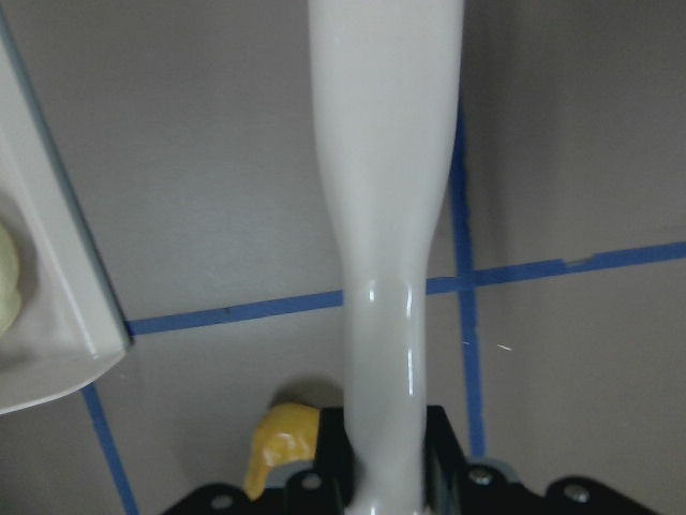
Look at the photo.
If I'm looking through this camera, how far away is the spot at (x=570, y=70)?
24.5 centimetres.
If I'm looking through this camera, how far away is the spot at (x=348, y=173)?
13.1 centimetres.
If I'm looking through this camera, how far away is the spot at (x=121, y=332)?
29.2 centimetres.
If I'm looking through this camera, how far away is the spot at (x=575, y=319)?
28.8 centimetres.
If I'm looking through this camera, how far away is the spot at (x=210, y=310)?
28.9 centimetres.
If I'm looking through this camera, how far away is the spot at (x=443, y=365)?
29.9 centimetres.
